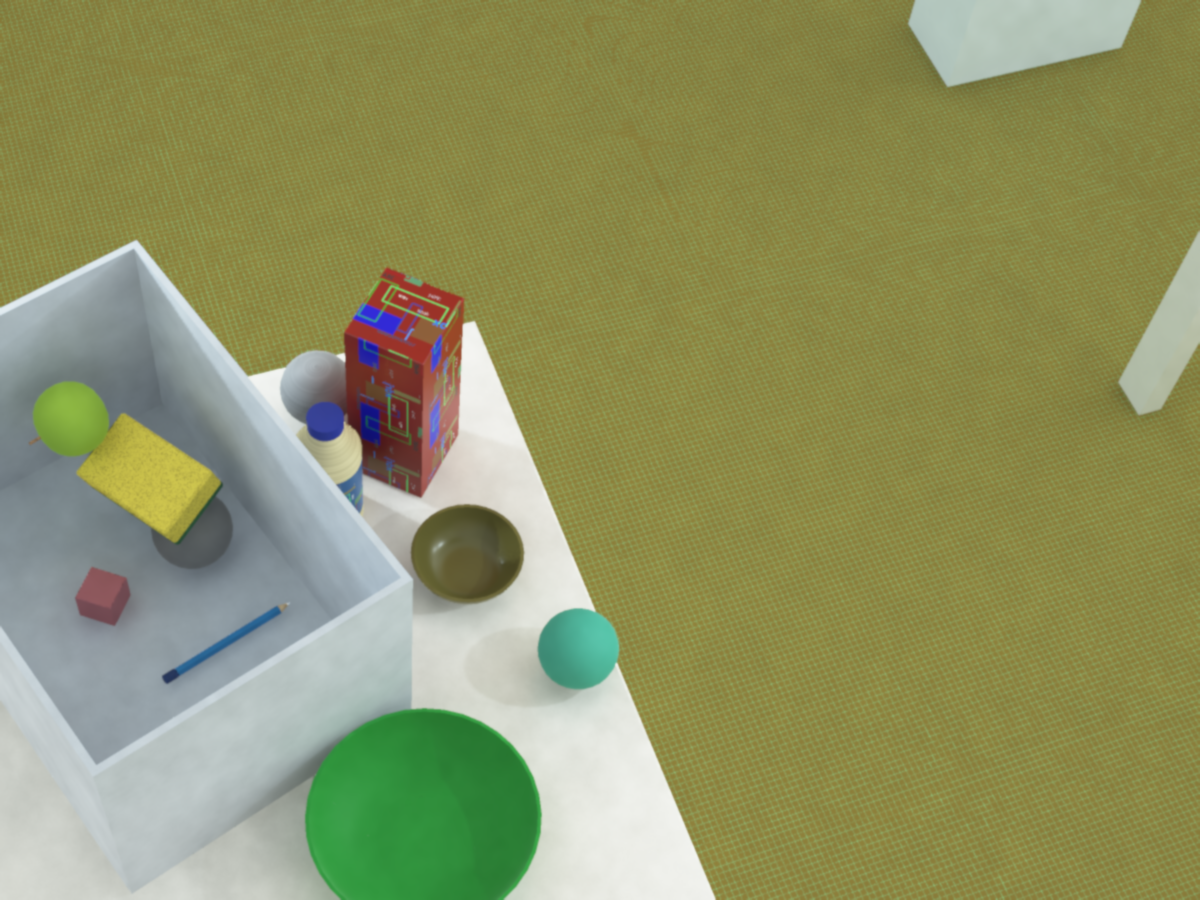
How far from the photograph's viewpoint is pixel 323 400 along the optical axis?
1.671 metres

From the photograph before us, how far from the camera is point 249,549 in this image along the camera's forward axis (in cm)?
164.2

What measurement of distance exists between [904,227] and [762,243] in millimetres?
238

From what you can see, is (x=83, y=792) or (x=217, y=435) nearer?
(x=83, y=792)

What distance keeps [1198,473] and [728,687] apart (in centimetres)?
81.9

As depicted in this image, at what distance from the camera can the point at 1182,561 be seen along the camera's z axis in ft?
9.187

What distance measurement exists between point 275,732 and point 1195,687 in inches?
65.17

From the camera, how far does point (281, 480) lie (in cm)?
152.3

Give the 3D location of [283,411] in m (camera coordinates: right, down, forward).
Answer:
(-0.283, -0.034, 1.725)

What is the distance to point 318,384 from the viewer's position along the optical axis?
5.474ft

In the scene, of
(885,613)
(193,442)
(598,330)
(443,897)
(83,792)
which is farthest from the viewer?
(598,330)

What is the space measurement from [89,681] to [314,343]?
53.68 inches

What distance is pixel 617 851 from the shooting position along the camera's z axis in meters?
1.524

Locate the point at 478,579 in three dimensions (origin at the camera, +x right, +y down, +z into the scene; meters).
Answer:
(-0.103, 0.110, 1.644)

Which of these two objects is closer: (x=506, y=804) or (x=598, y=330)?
(x=506, y=804)

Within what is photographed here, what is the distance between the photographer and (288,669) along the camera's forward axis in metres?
1.366

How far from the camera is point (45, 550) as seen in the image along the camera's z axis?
5.330 ft
